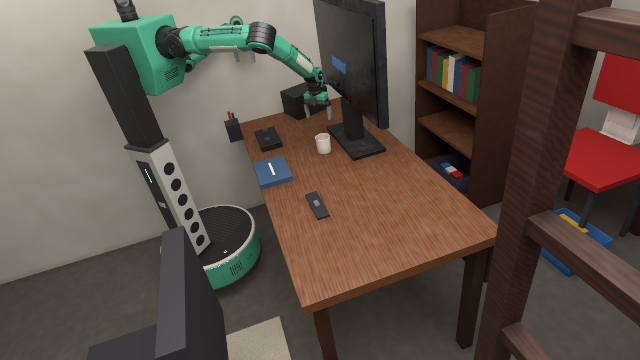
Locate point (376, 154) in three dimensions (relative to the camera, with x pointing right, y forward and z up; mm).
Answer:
(282, 1835, 127)

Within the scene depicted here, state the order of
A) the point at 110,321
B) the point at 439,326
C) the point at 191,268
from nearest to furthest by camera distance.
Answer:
the point at 191,268
the point at 439,326
the point at 110,321

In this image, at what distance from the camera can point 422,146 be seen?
9.539 feet

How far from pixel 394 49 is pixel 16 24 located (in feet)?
7.11

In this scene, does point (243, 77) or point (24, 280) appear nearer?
point (243, 77)

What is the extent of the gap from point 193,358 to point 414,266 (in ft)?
2.38

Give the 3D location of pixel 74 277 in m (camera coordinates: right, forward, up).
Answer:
(-1.660, 2.483, -0.659)

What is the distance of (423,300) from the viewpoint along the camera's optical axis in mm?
1965

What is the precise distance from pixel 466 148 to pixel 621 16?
2.09 m

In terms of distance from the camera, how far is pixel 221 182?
8.723ft

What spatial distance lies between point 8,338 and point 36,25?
177.0cm

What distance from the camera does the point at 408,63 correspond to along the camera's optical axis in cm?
264.2

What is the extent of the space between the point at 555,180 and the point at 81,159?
253.0 cm

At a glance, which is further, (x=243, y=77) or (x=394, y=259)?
(x=243, y=77)

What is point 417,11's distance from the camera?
7.646ft

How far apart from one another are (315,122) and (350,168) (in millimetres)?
581

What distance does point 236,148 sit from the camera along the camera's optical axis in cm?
256.0

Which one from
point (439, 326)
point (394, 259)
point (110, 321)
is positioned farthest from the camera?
point (110, 321)

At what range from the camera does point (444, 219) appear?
4.555 ft

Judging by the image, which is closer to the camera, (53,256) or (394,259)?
(394,259)

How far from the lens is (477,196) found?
7.897 ft

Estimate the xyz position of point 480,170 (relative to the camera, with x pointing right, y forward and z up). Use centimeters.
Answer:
(100.1, 229.0, 5.9)

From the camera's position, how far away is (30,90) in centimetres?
200.7
